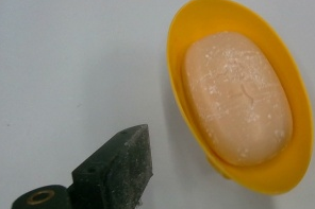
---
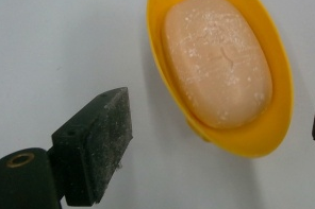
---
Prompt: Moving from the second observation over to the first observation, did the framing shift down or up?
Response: Up.

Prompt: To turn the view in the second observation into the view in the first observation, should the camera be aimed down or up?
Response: Up.

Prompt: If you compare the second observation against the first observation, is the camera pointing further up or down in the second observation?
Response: Down.

